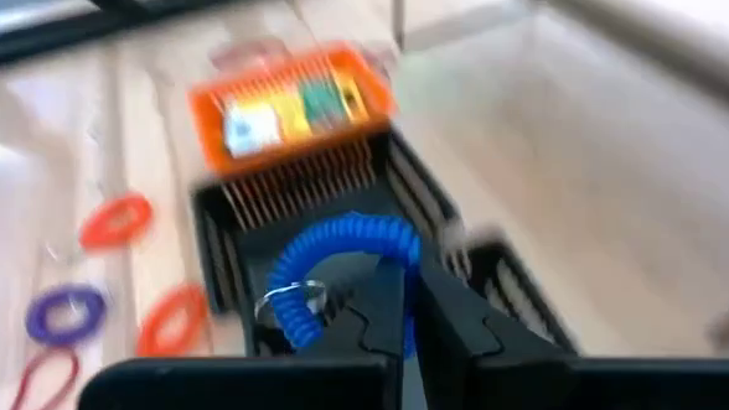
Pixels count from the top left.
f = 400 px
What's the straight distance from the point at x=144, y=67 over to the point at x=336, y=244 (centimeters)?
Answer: 51.2 cm
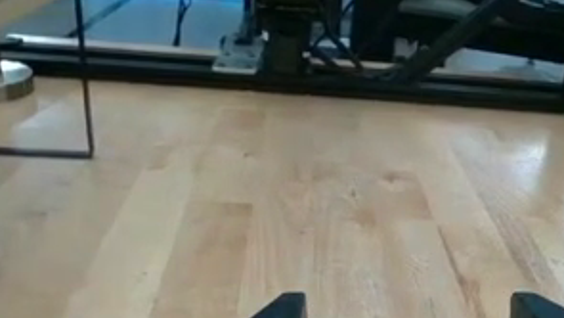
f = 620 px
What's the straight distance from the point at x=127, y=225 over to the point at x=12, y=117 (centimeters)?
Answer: 24.2 cm
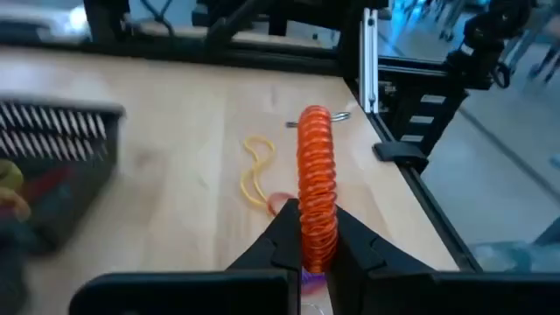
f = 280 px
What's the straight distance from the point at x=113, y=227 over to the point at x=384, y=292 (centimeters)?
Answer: 20.9 cm
